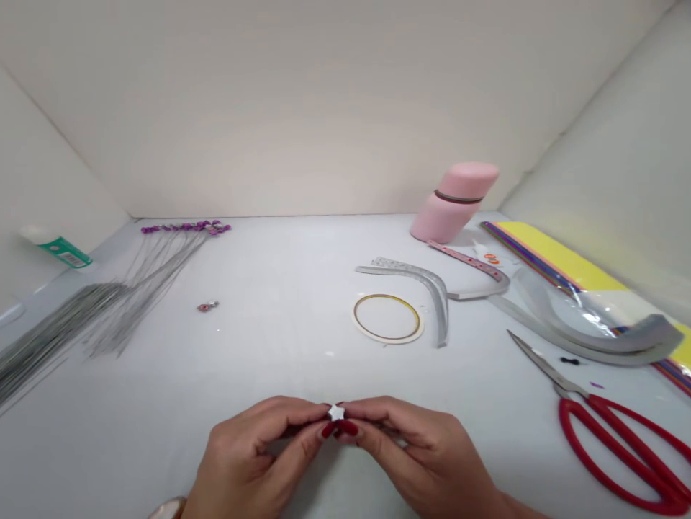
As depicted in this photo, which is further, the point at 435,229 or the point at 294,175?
the point at 294,175

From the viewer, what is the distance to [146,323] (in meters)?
0.24

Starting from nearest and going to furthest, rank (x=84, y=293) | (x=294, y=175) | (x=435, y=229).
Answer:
(x=84, y=293)
(x=435, y=229)
(x=294, y=175)

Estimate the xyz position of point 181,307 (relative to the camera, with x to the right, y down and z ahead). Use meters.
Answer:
(-0.221, 0.087, 0.265)

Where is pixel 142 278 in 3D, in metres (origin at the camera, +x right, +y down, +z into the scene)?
(-0.311, 0.038, 0.289)

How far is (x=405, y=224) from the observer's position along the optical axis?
0.50 m

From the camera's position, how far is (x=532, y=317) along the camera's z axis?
34.6 cm

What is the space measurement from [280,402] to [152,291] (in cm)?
26.8

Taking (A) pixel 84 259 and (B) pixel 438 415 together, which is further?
(A) pixel 84 259

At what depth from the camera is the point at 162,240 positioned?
14.16 inches

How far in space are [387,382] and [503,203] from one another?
1.898 ft

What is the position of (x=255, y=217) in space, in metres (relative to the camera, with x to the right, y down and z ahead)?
(-0.196, -0.123, 0.460)

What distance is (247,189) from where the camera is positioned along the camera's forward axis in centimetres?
50.5

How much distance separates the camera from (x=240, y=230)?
1.368ft

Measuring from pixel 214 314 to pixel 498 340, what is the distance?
355 mm

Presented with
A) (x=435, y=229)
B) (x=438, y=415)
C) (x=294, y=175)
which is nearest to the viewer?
(x=438, y=415)

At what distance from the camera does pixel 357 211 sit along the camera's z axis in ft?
1.71

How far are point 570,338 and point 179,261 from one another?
55.4cm

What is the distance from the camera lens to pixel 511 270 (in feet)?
1.37

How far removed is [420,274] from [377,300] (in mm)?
100

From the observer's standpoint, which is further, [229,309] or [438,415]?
[229,309]

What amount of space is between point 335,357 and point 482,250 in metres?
0.36

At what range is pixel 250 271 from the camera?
334 mm
